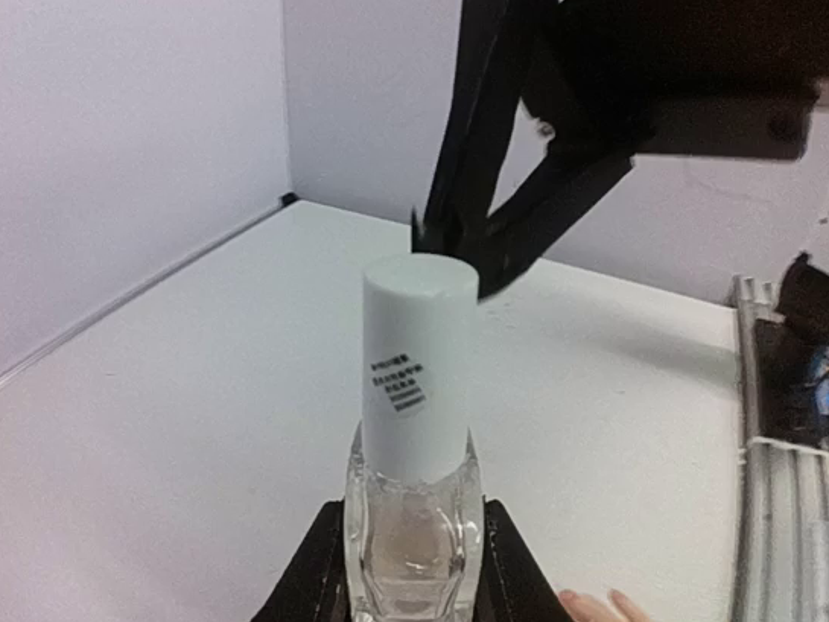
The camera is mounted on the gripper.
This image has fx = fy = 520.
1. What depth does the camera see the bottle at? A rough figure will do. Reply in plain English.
The bottle sits 0.08 m from the camera.
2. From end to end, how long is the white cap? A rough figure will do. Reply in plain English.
Lengthwise, the white cap comes in at around 0.04 m.
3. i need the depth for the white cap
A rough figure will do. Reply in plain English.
In this image, the depth of the white cap is roughly 0.07 m.
